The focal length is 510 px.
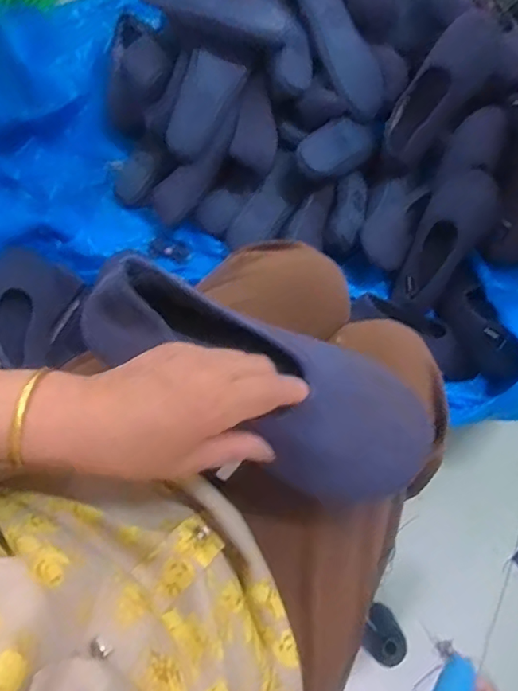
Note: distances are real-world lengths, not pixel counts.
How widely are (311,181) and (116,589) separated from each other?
762 millimetres

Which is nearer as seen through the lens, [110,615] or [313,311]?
[110,615]

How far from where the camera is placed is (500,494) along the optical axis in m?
0.87

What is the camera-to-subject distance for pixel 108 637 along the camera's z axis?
24.2cm

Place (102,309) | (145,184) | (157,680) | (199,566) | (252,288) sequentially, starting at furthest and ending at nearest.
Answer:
(145,184)
(252,288)
(102,309)
(199,566)
(157,680)

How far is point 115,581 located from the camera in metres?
0.28

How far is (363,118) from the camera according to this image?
90.4cm

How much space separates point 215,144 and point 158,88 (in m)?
0.15

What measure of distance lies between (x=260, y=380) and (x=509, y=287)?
0.68m

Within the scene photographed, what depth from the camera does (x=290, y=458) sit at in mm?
327

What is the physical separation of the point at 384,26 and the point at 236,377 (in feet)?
2.77

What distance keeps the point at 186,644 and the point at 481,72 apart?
89.4cm

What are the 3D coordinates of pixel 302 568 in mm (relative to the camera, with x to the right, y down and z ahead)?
(31, 160, 367)

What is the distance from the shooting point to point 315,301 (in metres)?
0.46

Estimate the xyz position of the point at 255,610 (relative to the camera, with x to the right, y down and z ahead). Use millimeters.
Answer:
(-2, 178, 343)

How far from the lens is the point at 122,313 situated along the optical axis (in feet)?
1.16

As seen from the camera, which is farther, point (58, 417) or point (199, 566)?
point (199, 566)

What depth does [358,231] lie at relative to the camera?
911 mm

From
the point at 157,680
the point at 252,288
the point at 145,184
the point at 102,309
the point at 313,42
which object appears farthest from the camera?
the point at 145,184

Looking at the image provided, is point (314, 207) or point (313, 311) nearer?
point (313, 311)

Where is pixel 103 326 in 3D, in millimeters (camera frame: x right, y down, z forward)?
(-112, -14, 365)

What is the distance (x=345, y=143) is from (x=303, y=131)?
82 mm

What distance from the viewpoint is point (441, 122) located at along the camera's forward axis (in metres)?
0.87
